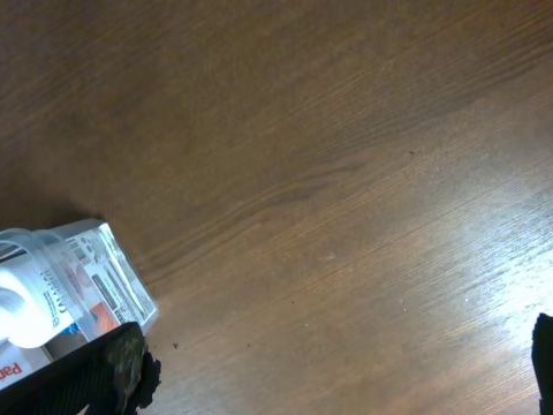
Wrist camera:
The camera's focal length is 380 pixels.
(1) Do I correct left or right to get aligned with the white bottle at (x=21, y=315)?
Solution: Left
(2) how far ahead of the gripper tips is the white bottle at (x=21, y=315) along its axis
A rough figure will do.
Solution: 5 in
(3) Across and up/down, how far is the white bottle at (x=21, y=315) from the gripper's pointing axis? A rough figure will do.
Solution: Left: 8 in / down: 4 in
